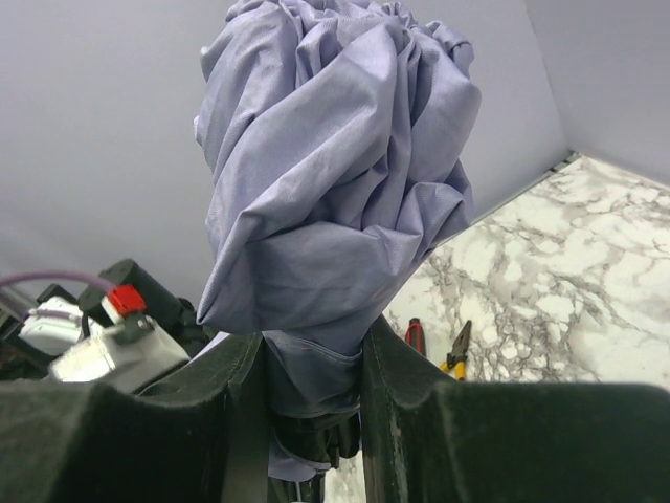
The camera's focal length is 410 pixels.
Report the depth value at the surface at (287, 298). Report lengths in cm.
9.3 centimeters

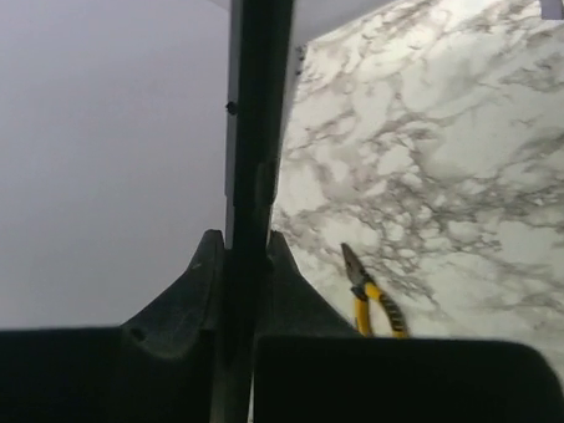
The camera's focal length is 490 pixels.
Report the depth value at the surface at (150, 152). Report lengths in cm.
77.8 centimeters

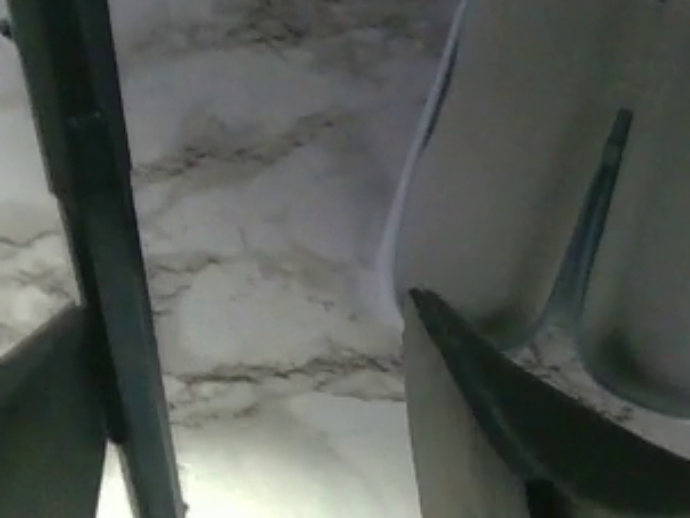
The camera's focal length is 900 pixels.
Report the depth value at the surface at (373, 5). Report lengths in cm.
37.9 centimeters

